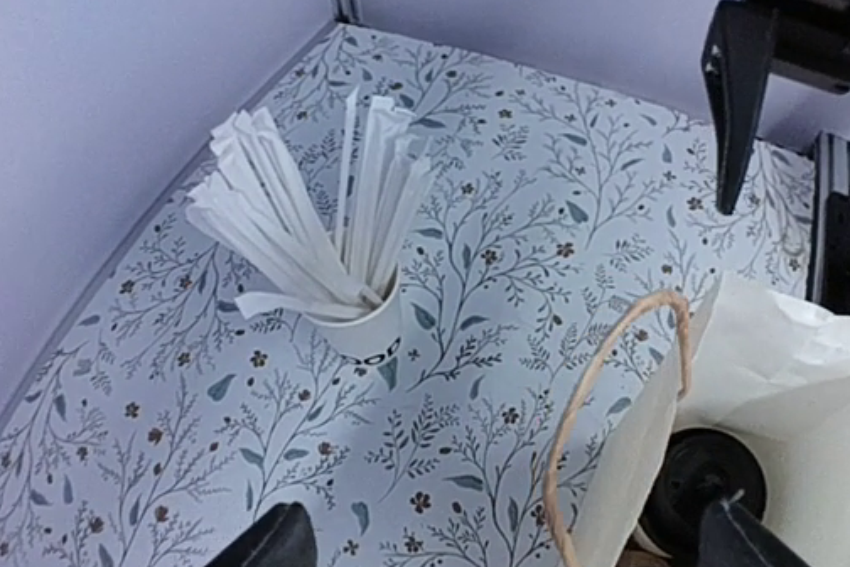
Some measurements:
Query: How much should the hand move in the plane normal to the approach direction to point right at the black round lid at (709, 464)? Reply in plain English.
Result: Go 12.6 centimetres right and 17.4 centimetres down.
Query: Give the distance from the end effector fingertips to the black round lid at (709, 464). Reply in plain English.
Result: Estimated at 27.6 centimetres.
